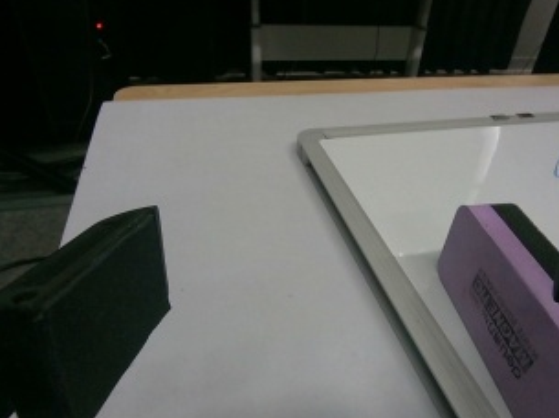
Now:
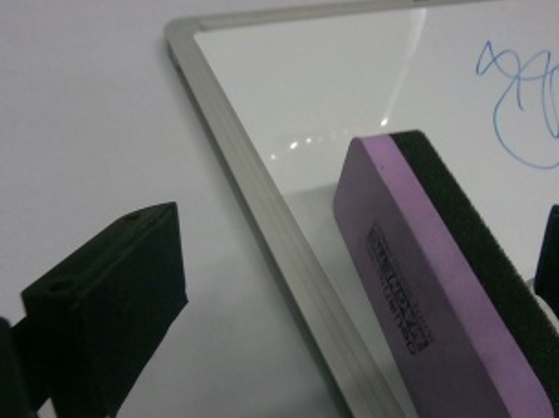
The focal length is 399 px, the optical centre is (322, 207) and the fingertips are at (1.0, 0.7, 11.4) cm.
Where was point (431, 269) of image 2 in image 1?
[533, 294]
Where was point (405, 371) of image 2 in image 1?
[510, 395]
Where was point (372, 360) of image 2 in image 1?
[478, 386]
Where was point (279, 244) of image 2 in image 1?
[394, 291]
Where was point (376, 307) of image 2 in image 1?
[480, 347]
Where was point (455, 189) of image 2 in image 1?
[547, 244]
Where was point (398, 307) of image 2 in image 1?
[502, 337]
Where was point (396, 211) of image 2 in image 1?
[500, 255]
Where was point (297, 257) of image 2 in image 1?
[410, 303]
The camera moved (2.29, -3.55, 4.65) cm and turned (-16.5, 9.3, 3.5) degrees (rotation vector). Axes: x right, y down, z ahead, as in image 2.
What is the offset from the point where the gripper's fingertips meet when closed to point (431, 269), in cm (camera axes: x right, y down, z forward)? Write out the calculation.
Match in image 1: (533, 294)
Lens distortion: small
With the camera's turn undone = (533, 294) rotated by (16.5, -9.3, -3.5) degrees = (454, 166)
Parallax in y = 166 - 269 = -103 px
Pixels from centre = 166 - 207 = -41 px
Depth = (focal length · move down - pixels from centre · move ahead) / parallax = (399 · (-3.55) - (-41) · 4.65) / (-103) = (-1416.45 - (-190.65)) / (-103) = -1225.8 / (-103) = 11.9 cm
Right of the camera = (x - centre x) · depth / focal length = (431 - 322) · 11.9 / 399 = 3.3 cm
Down from the camera = (y - centre y) · depth / focal length = (269 - 207) · 11.9 / 399 = 1.8 cm
From the fingertips = (right, down, depth) - fingertips = (3.3, 1.8, 11.9) - (1.0, 0.7, 11.4) = (2.3, 1.1, 0.5) cm
Between the fingers? maybe
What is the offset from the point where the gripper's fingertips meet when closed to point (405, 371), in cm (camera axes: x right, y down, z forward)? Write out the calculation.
Match in image 1: (510, 395)
Lens distortion: small
With the camera's turn undone = (510, 395) rotated by (16.5, -9.3, -3.5) degrees = (431, 253)
Parallax in y = 253 - 371 = -118 px
Pixels from centre = 253 - 207 = 46 px
Depth = (focal length · move down - pixels from centre · move ahead) / parallax = (399 · (-3.55) - 46 · 4.65) / (-118) = (-1416.45 - 213.9) / (-118) = -1630.35 / (-118) = 13.8 cm
Right of the camera = (x - centre x) · depth / focal length = (405 - 322) · 13.8 / 399 = 2.9 cm
Down from the camera = (y - centre y) · depth / focal length = (371 - 207) · 13.8 / 399 = 5.7 cm
From the fingertips = (right, down, depth) - fingertips = (2.9, 5.7, 13.8) - (1.0, 0.7, 11.4) = (1.9, 5.0, 2.4) cm
Between the fingers? no
